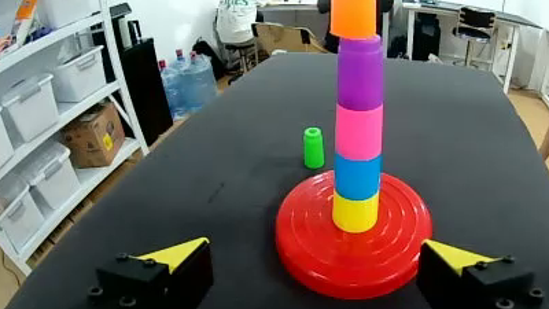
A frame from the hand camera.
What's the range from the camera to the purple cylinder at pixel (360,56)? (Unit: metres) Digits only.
0.192
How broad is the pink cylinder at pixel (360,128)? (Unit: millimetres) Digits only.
36
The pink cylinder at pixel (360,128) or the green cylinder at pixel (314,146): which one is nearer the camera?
pink cylinder
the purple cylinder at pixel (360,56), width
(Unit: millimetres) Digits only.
32
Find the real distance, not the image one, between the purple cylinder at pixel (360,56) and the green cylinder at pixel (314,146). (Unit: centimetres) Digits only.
21.5
